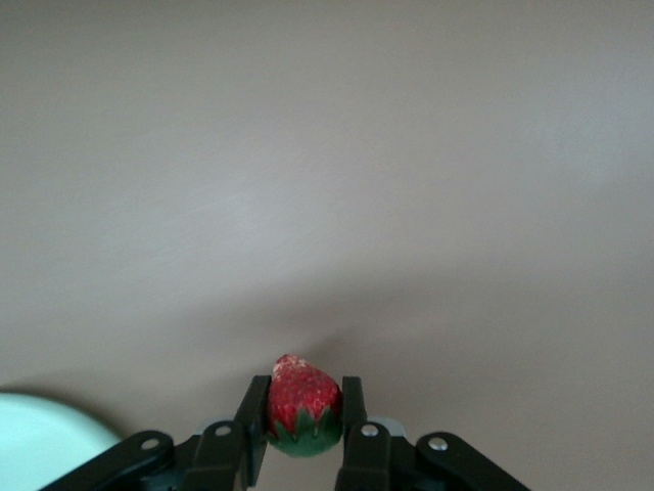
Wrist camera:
Can you estimate how far the spot at (372, 442) is from the spot at (581, 420) (inches)? A rough figure will do.
Answer: 10 inches.
Can you estimate how far the strawberry at (305, 394) is from the spot at (445, 212) (inches)? A rough figure will do.
Answer: 7 inches.
Can you estimate how far the spot at (516, 80) is from the spot at (555, 474) (inches)? A rough figure will do.
Answer: 12 inches.
Can you estimate how far the spot at (87, 425) is from the spot at (575, 330) (inches)? A rough figure will do.
Answer: 13 inches.
